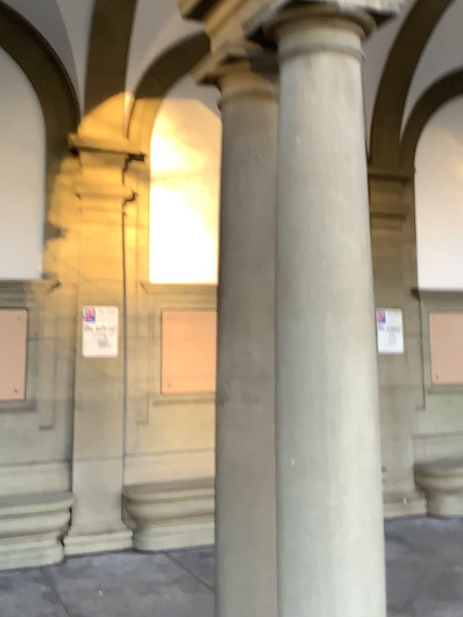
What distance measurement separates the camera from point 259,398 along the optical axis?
364 cm

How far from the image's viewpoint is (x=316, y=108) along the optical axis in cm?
314

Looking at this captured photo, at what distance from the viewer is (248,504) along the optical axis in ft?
12.1

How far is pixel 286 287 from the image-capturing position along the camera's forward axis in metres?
3.16

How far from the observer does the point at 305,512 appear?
3089 mm

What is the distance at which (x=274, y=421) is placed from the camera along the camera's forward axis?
340 centimetres

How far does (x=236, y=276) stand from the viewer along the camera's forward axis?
148 inches

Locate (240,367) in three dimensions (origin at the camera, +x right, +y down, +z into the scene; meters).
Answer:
(0.04, 0.27, 3.70)

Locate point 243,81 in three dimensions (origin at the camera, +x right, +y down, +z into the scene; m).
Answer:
(0.06, -1.08, 3.76)

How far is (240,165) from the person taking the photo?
376 centimetres

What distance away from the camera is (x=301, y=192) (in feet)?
10.3
